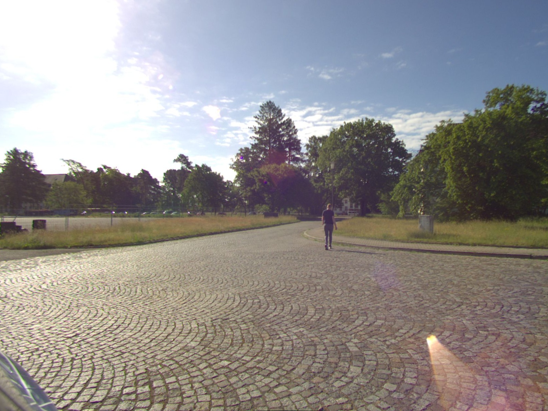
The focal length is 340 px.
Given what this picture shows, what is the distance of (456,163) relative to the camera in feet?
93.0

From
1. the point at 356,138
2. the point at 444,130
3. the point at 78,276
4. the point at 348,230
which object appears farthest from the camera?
the point at 356,138

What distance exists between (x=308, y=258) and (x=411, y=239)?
685cm

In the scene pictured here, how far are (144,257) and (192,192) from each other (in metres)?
65.2

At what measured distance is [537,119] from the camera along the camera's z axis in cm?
2853

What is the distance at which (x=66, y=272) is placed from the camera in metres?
9.35

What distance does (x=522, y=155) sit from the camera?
2781cm

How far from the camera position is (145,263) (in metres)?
10.6

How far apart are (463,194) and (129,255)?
26.0m

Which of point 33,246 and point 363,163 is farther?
point 363,163

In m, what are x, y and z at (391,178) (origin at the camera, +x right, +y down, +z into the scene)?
(19.80, -4.38, 56.49)

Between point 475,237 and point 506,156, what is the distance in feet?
52.2

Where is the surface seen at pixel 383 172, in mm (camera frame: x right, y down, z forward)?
(19540, -5761, 60041)

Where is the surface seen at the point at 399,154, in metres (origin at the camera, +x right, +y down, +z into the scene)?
(22.00, -8.59, 58.89)

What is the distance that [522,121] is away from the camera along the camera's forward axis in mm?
28839

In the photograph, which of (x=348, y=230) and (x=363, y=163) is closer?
(x=348, y=230)

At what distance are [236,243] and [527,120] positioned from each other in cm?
2737

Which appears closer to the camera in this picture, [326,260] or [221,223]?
[326,260]

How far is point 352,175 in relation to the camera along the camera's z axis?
6220 centimetres

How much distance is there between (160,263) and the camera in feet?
35.0

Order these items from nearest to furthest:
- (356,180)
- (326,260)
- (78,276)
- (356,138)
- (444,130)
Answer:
1. (78,276)
2. (326,260)
3. (444,130)
4. (356,180)
5. (356,138)

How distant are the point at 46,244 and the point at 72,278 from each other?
9.40 m

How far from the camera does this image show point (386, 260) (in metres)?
11.1
